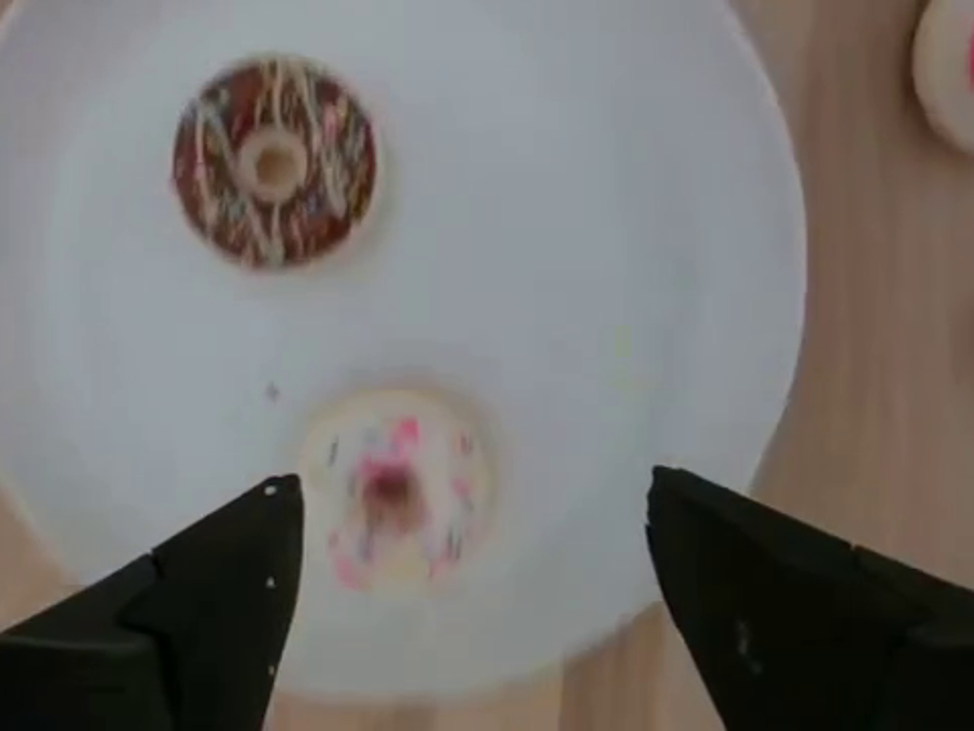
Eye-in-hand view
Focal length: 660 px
* **the white sprinkled mini donut at column 388, row 488 approach depth from fingertips (m):** 0.046
* **gripper approach offset of the round white plate at column 670, row 224 (m):** 0.064
* **fingertips to the brown mini donut at column 279, row 165 along approach axis (m):** 0.056
* **L/R offset from the fingertips to the round white plate at column 670, row 224 (m):** right: 0.052
* **Camera frame vertical offset sign from the tool axis for the round white plate at column 670, row 224:** up
* **gripper lateral delta to the white sprinkled mini donut at column 388, row 488 (m):** left: 0.015
* **wrist-cam end effector alignment to the brown mini donut at column 279, row 165 (m):** left: 0.039, up: 0.049
